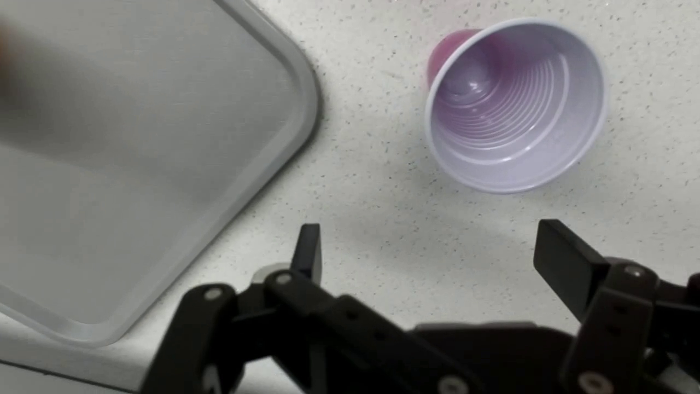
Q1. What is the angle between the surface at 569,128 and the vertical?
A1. 11°

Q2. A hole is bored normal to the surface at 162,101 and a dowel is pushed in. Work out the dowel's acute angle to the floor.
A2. 89°

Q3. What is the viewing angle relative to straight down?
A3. 28°

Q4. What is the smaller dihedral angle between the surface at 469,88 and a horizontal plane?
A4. 3°

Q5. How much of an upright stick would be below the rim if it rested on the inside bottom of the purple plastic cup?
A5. 11.6 centimeters

